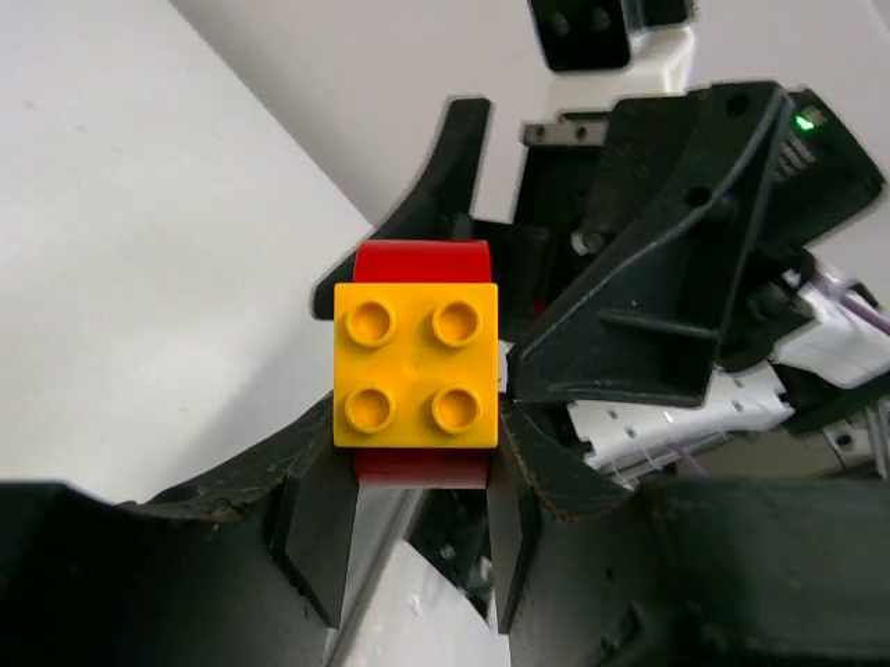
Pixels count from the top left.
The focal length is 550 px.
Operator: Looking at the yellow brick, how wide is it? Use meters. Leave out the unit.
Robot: 0.032
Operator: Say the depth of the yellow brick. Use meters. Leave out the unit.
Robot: 0.109
